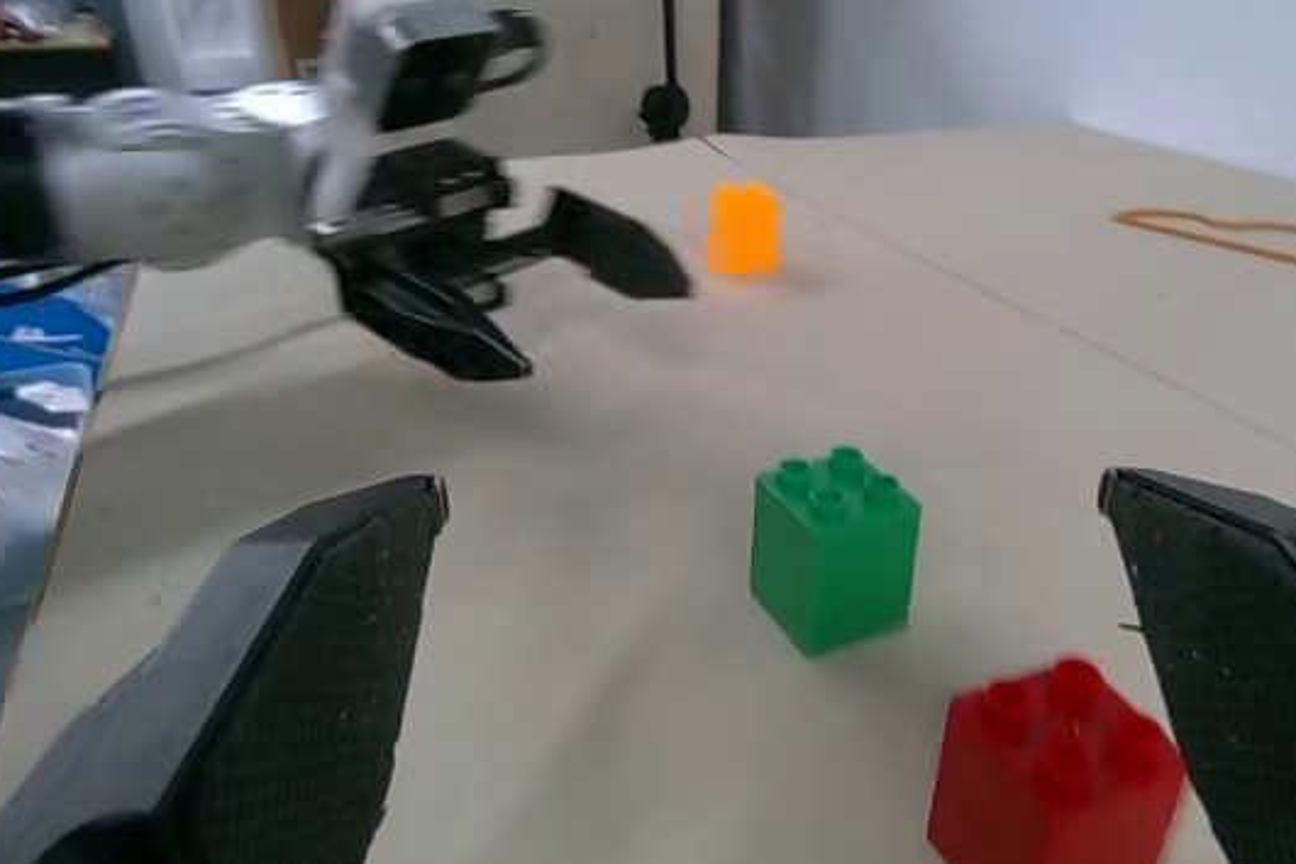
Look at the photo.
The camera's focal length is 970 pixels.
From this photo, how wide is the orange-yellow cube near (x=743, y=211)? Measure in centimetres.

~3.5 cm

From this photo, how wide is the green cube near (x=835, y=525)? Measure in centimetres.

~4.3 cm

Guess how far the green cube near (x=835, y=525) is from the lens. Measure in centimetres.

~23.4 cm

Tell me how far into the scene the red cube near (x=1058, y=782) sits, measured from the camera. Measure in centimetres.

~16.0 cm

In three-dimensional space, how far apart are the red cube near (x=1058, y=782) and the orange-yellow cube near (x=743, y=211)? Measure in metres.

~0.375 m

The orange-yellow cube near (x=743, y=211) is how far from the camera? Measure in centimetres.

~49.1 cm

